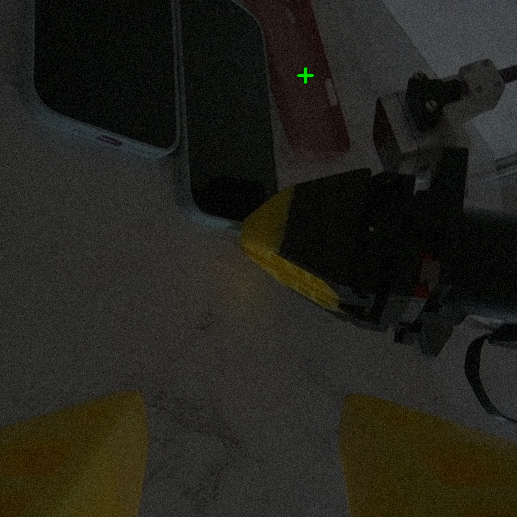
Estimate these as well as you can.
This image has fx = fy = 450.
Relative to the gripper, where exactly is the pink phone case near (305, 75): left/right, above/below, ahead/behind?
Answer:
right: 4.4 cm, up: 3.5 cm and forward: 31.1 cm
